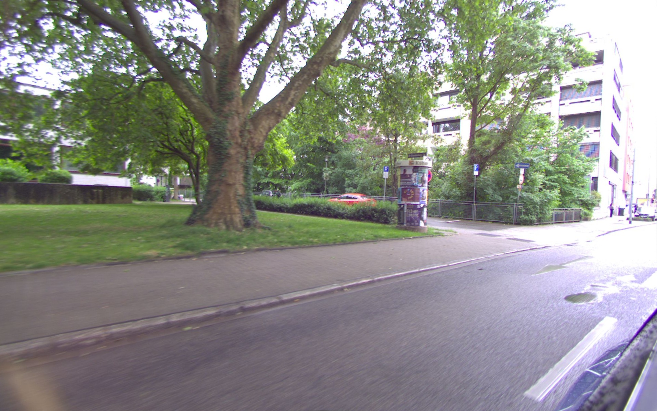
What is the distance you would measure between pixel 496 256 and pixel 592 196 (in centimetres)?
2739

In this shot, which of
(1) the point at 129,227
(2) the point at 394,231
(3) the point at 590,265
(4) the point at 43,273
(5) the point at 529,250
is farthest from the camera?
(2) the point at 394,231

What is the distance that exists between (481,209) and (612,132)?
2460 centimetres

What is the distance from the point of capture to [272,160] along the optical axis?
26.9 meters

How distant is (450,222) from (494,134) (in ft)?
28.5

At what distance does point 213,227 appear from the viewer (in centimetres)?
922

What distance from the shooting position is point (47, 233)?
338 inches

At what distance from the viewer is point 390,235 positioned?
11.5 m

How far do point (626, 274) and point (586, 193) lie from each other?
22235 millimetres

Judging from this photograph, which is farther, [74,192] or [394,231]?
[74,192]

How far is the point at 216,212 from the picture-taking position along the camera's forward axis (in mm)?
9494

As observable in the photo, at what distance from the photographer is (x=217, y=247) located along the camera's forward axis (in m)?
7.65

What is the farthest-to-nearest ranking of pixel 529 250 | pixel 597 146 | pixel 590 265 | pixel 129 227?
pixel 597 146 > pixel 529 250 > pixel 129 227 > pixel 590 265

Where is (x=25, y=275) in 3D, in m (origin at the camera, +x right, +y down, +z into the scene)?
(-4.69, 1.12, 5.33)

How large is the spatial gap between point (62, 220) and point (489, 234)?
16.3 m

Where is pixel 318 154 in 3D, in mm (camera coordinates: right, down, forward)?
(-658, -4836, 36750)

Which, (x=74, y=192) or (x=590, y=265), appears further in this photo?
(x=74, y=192)

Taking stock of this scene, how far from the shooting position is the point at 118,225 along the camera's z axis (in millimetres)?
10680

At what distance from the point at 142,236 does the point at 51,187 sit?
1793 cm

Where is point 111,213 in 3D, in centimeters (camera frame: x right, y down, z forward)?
(-916, 51, 1466)

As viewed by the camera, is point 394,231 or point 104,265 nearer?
point 104,265

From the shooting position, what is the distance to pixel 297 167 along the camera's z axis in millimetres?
36788

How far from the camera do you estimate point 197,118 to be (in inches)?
360
